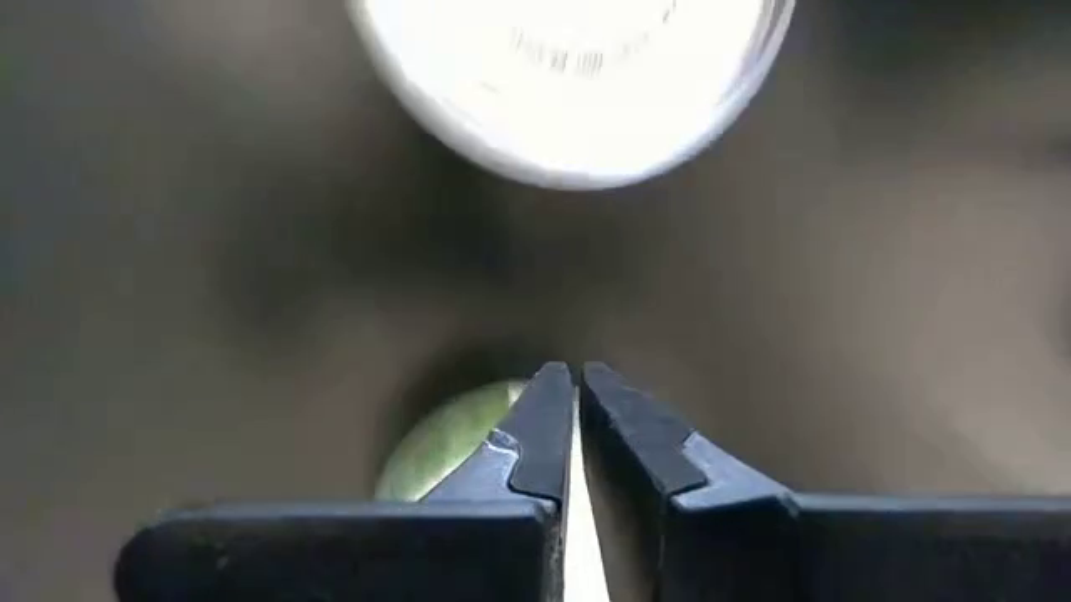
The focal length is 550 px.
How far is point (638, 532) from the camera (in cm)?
6.9
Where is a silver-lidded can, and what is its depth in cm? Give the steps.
Location: (578, 92)
Edge pixels: (397, 94), (753, 94)
Size in the image = 753 − 397 = 356 px
Real size ≈ 9.5 cm
Distance from the camera = focal length × real size ÷ size in the image = 550 × 9.5 ÷ 356 = 14.7 cm
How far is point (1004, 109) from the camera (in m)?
0.169
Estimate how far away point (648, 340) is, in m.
0.162
